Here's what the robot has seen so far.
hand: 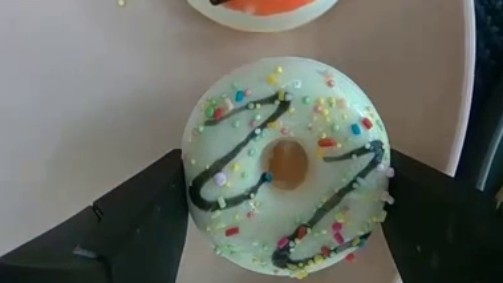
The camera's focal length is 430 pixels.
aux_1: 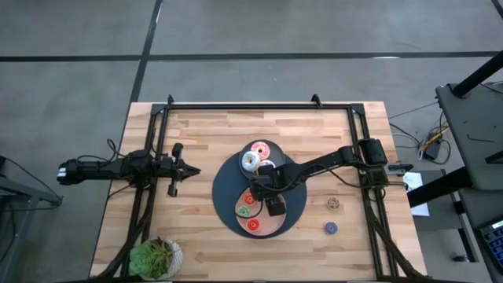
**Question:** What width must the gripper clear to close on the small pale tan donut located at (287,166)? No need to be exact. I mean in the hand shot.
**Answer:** 4 centimeters

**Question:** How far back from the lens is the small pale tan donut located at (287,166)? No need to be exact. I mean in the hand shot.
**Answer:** 10 centimeters

